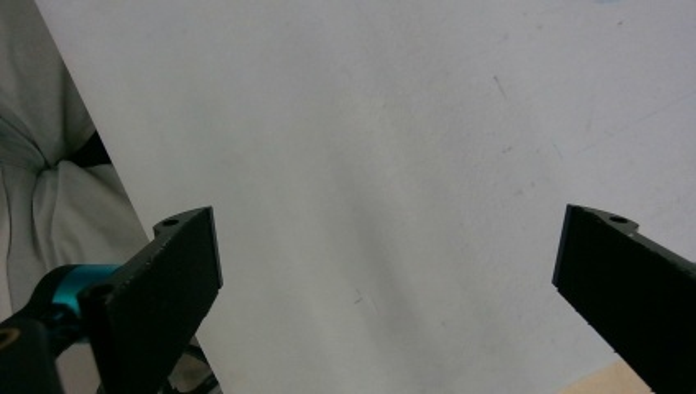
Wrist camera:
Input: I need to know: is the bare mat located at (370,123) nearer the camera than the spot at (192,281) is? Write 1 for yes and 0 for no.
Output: 0
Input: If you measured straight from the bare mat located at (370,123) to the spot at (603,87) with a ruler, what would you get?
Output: about 146 millimeters
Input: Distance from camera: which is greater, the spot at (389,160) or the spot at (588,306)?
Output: the spot at (389,160)
